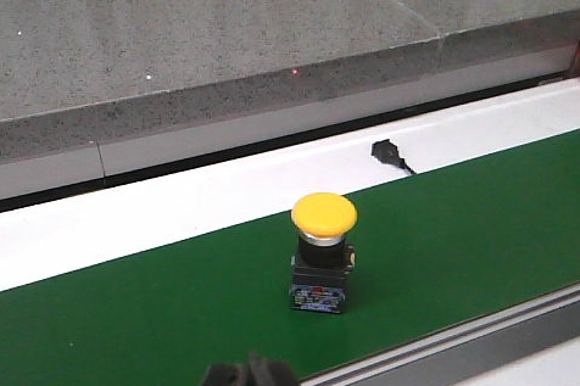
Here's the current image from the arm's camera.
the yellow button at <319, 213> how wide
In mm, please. 37
